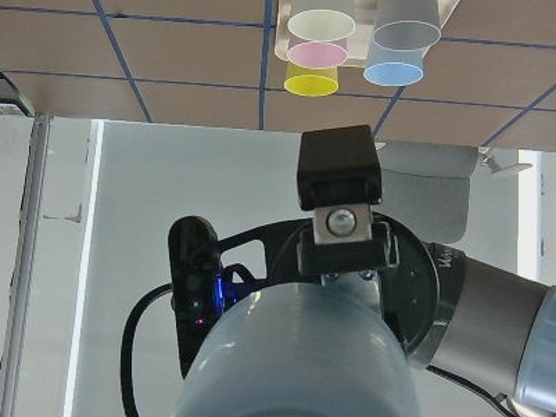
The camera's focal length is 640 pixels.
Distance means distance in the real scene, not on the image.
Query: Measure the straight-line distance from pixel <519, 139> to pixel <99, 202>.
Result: 5.3 feet
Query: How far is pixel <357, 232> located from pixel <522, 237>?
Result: 7.9 feet
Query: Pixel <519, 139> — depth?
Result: 4.4 feet
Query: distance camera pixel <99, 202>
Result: 8.0 feet
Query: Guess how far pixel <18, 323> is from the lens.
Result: 4.1 feet
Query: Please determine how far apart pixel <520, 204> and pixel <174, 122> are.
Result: 5.2 feet
